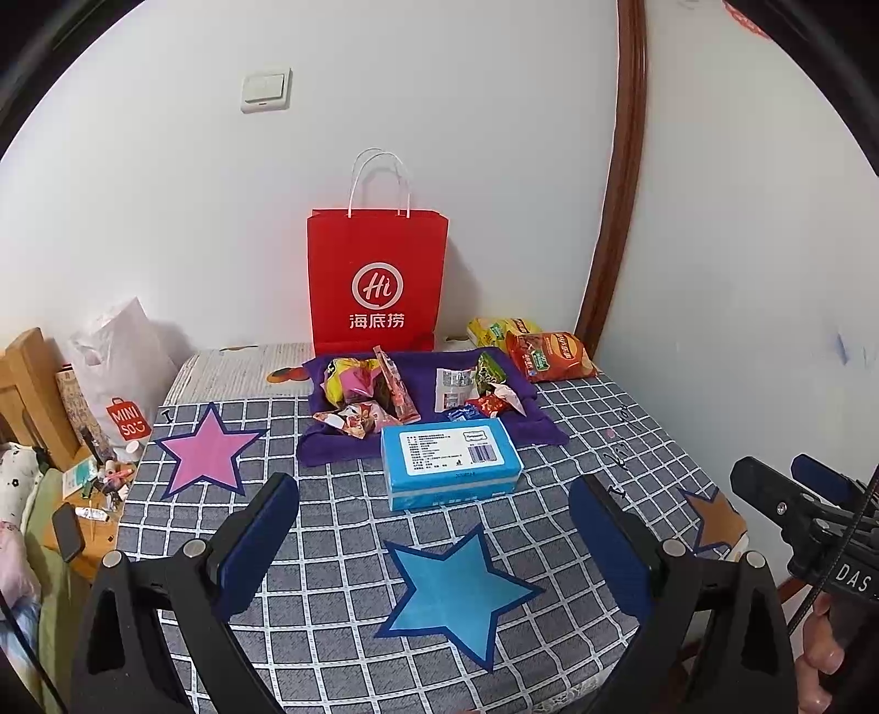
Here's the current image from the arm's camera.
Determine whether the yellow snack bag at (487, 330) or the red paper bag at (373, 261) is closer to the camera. the red paper bag
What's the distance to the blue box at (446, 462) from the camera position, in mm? approx. 371 mm
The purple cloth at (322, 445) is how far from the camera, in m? approx. 0.408 m
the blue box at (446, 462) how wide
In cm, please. approx. 10.0 cm
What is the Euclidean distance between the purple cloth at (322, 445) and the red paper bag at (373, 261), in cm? approx. 29.3 cm
